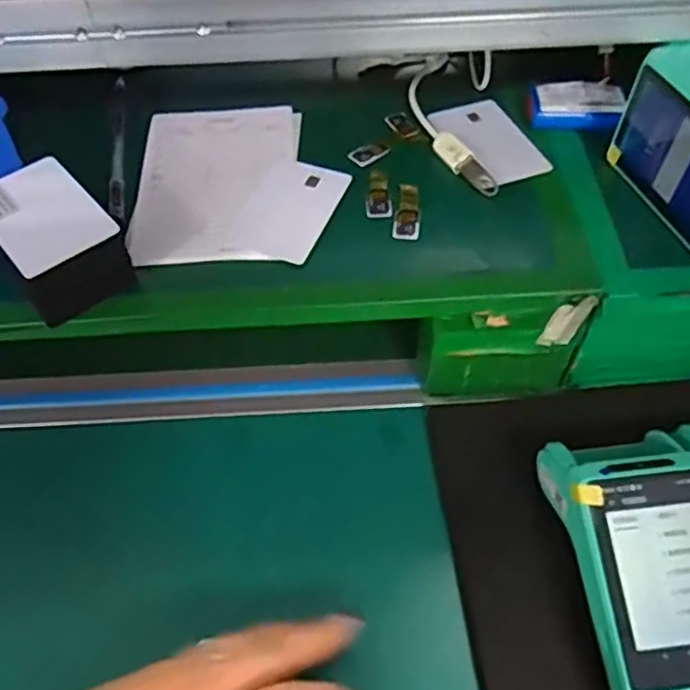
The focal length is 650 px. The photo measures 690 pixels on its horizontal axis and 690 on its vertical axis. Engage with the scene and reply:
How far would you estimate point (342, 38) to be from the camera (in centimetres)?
38.0

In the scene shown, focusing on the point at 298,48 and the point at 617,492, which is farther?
the point at 298,48

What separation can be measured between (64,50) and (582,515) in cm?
38.1

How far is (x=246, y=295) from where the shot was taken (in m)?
0.375

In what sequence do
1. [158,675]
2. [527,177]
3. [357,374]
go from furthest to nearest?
[357,374] > [527,177] > [158,675]

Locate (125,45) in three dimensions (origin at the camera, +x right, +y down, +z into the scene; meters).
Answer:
(-0.125, -0.169, 0.367)

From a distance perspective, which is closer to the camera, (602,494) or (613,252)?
(602,494)

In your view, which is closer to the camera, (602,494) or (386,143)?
(602,494)

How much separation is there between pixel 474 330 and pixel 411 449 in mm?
91

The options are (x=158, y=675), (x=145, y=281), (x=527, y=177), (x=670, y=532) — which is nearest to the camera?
(x=158, y=675)

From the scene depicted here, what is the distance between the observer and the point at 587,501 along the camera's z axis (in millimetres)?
340

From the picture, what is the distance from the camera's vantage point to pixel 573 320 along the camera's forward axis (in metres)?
0.388

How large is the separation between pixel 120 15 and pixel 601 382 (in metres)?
0.372

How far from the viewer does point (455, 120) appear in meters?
0.467

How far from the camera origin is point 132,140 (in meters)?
0.444

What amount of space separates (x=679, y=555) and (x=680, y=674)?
0.182ft

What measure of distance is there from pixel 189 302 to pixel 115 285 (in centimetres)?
4.3

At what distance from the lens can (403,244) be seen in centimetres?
39.8

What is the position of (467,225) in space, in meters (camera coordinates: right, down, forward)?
(0.077, -0.075, 0.409)

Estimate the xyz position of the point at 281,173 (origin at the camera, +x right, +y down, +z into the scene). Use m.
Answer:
(-0.042, -0.113, 0.426)

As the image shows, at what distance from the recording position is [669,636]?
31.8 centimetres

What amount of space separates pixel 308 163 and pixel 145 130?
120 mm

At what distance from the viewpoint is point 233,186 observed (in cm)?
41.6
